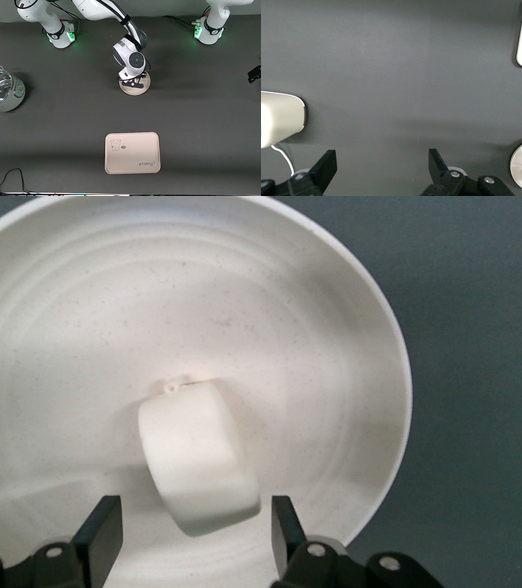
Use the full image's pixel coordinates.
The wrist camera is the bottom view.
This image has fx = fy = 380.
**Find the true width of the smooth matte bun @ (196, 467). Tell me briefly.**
Around 35 mm, I'd say.

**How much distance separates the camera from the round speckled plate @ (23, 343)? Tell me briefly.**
It's 155 mm away.

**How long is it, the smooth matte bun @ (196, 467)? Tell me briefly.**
Approximately 57 mm.

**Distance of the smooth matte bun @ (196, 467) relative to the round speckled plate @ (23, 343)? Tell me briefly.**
Around 87 mm.

